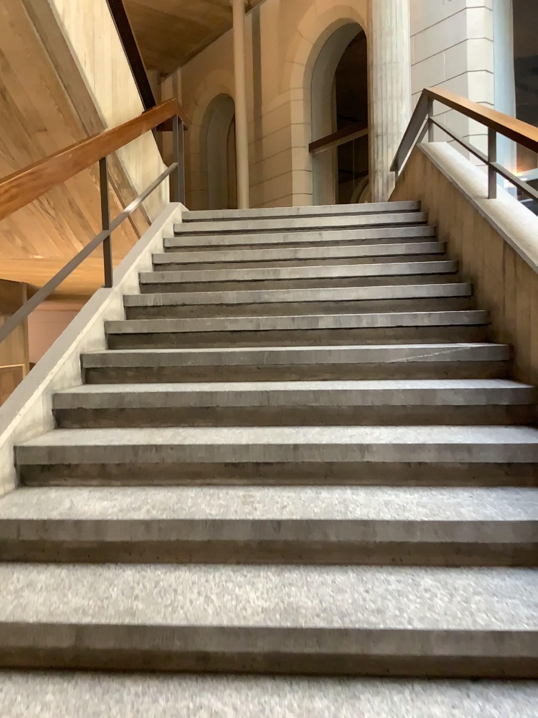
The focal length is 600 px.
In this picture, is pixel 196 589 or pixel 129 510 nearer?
pixel 196 589

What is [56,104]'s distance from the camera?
11.9 ft

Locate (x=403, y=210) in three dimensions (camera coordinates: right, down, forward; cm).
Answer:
(104, -108, 459)

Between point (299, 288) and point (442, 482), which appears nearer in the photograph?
point (442, 482)

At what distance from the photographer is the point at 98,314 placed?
3.05 meters

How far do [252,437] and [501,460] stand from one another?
0.87 m

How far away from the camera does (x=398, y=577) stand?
1.65m

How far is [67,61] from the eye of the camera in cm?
343

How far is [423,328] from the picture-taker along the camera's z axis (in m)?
2.98

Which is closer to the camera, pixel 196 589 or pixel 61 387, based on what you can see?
pixel 196 589

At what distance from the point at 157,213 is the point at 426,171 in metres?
2.01

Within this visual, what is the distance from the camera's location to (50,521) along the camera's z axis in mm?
1825

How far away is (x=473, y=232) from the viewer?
3186mm

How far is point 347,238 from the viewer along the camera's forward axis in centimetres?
414

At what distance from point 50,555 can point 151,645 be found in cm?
51

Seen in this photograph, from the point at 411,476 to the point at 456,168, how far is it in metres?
2.70

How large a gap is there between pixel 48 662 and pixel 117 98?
3.33 meters

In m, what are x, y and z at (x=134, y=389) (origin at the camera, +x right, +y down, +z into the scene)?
(-0.58, 0.17, 2.59)

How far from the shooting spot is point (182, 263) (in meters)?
3.90

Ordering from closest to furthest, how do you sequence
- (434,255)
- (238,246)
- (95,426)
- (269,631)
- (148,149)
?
1. (269,631)
2. (95,426)
3. (434,255)
4. (238,246)
5. (148,149)

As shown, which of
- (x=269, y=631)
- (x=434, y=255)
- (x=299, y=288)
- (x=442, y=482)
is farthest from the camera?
(x=434, y=255)

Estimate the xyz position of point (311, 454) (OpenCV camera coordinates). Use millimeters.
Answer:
(151, 360, 2088)

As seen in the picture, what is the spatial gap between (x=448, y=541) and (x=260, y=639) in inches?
24.5
